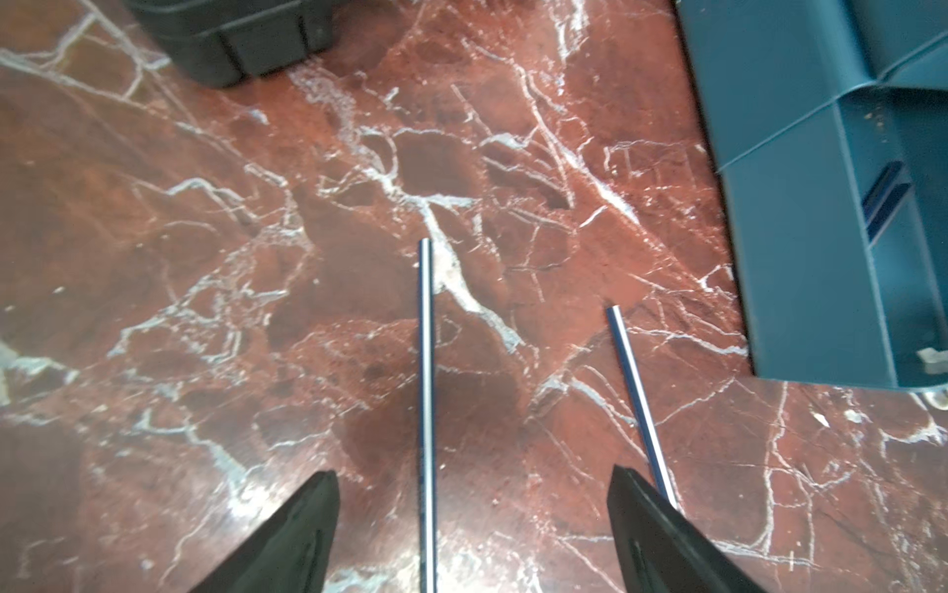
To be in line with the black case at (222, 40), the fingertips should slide 4.0 in left.
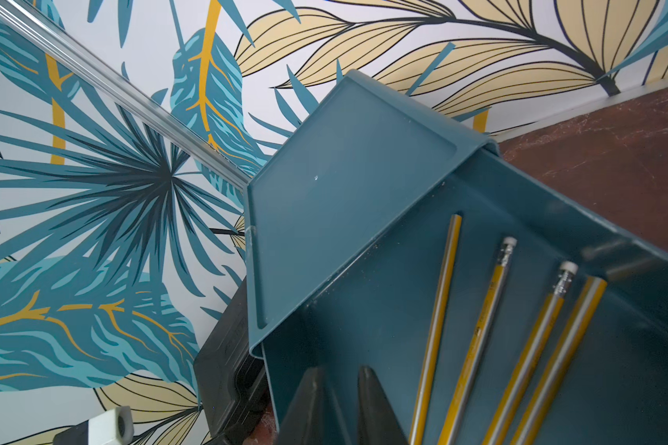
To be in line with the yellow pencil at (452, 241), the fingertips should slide 3.2 in right.
